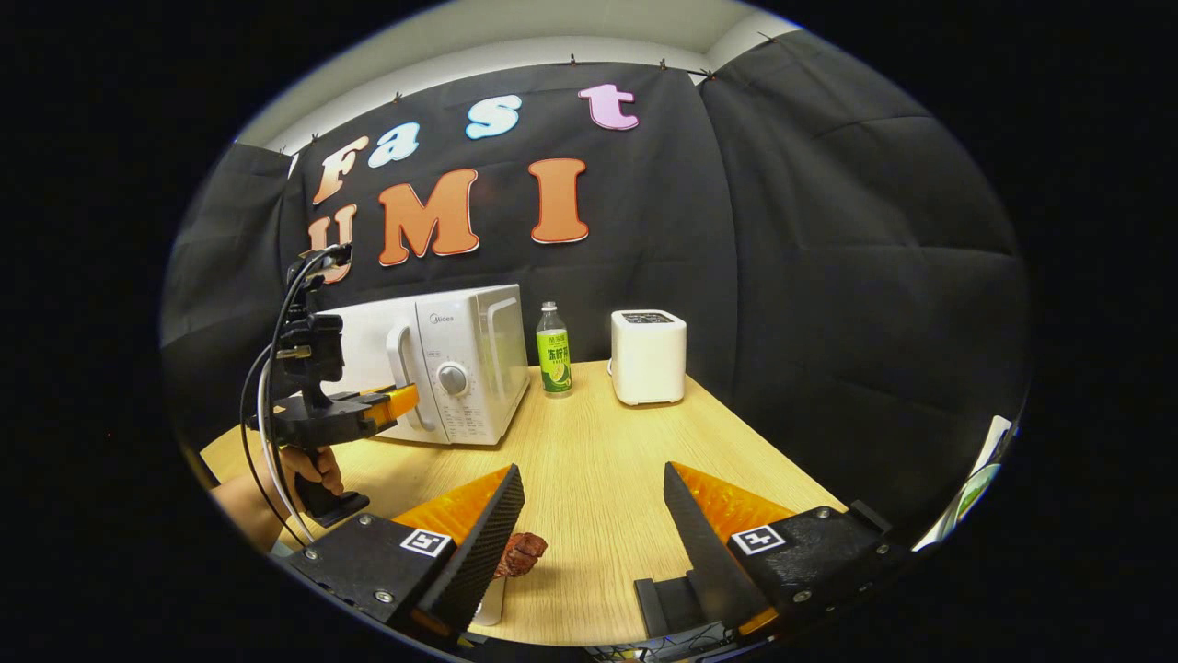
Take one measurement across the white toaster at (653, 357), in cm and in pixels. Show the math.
Actual span ≈ 12.4 cm
Opposite edges: (611, 357), (685, 357)
Apparent span = 685 − 611 = 74 px
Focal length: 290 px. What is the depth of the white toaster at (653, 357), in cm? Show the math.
Distance = focal length × actual span ÷ apparent span = 290 × 12.4 ÷ 74 = 48.6 cm
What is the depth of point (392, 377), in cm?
33.1
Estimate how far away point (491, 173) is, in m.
0.656
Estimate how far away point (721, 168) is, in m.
0.678
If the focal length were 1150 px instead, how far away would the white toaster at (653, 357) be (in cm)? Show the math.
Distance = focal length × actual span ÷ apparent span = 1150 × 12.4 ÷ 74 = 192.7 cm
